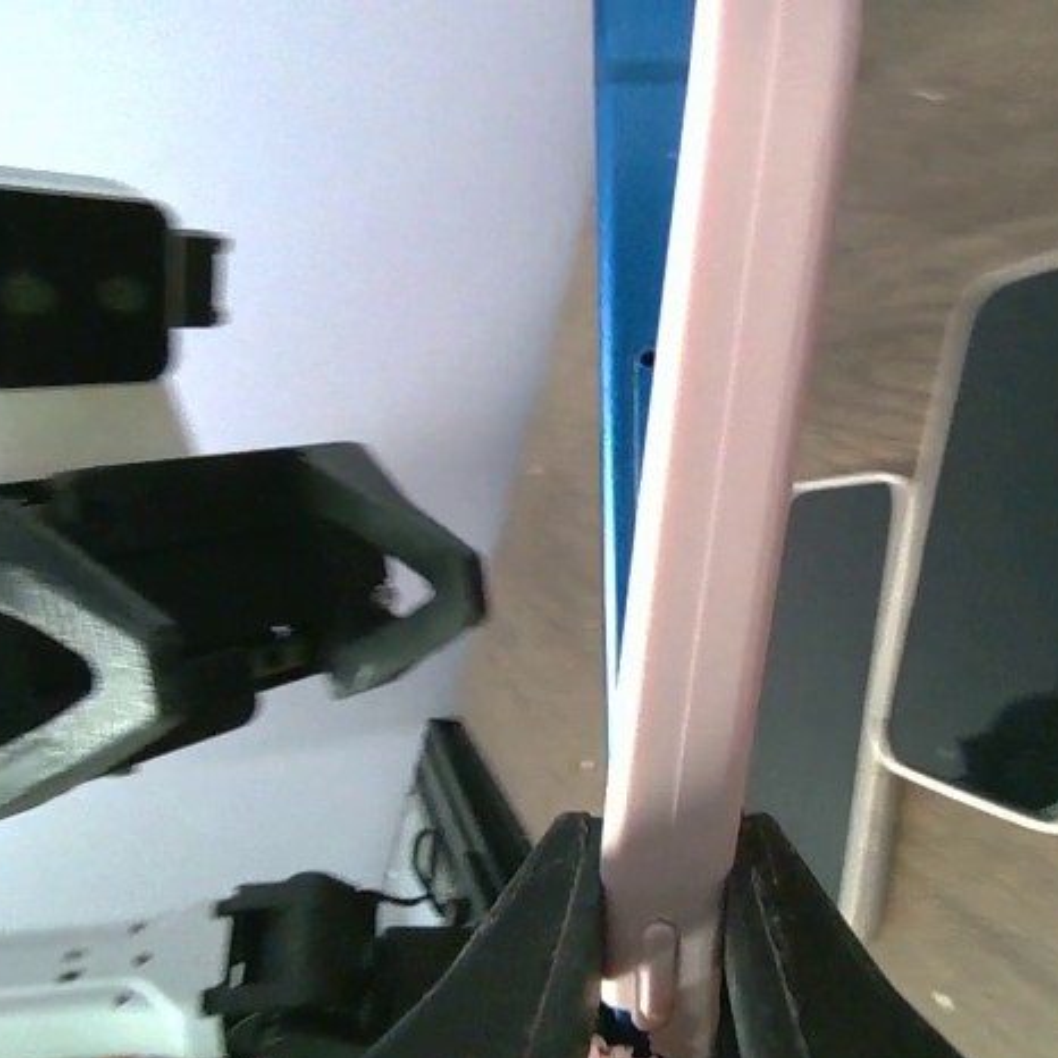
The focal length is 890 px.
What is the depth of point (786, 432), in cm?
6.8
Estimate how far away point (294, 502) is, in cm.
22.9
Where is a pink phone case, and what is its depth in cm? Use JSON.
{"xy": [773, 62], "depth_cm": 6.3}
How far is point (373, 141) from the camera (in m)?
0.69
